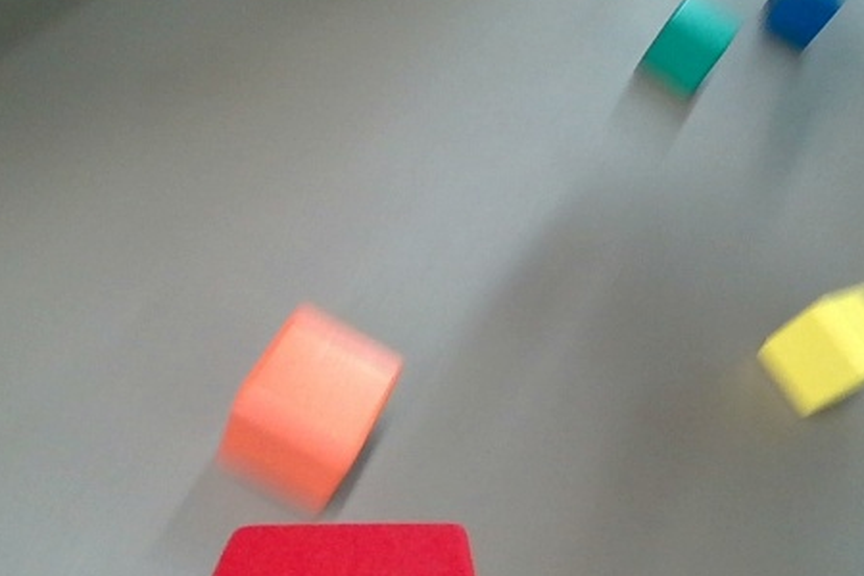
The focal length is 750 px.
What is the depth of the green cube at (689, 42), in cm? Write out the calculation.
True span ~ 4.7 cm
Edge pixels: (666, 25), (714, 61)
Span in pixels = sqrt((714 - 666)**2 + (61 - 25)**2) = 60 px
Depth = focal length * true span / span in pixels = 750 * 4.7 / 60 = 58.8 cm
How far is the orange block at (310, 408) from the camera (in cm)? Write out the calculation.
True span ~ 5.2 cm
Edge pixels: (250, 375), (366, 440)
Span in pixels = sqrt((366 - 250)**2 + (440 - 375)**2) = 133 px
Depth = focal length * true span / span in pixels = 750 * 5.2 / 133 = 29.3 cm
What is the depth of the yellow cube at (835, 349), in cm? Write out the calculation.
True span ~ 5.3 cm
Edge pixels: (807, 310), (862, 386)
Span in pixels = sqrt((862 - 807)**2 + (386 - 310)**2) = 94 px
Depth = focal length * true span / span in pixels = 750 * 5.3 / 94 = 42.3 cm
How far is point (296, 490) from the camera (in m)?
0.309
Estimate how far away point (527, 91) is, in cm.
53.4
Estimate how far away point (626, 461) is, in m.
0.383
